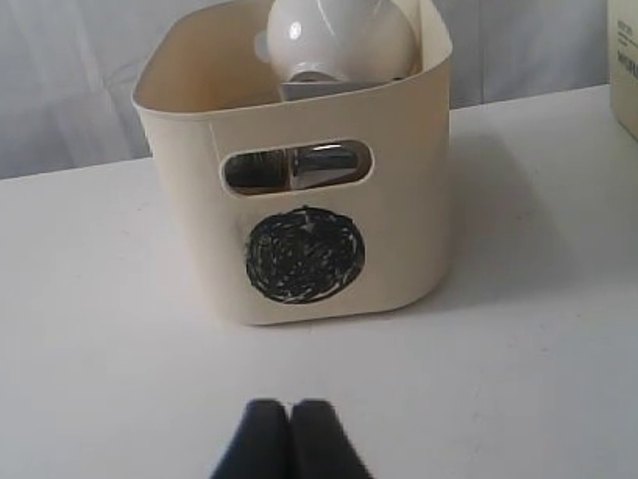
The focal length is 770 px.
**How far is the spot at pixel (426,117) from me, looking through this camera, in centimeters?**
The estimated depth of the spot at pixel (426,117) from the camera is 40 centimeters.

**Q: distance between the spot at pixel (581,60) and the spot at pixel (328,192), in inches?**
Taking depth into account, the spot at pixel (581,60) and the spot at pixel (328,192) are 18 inches apart.

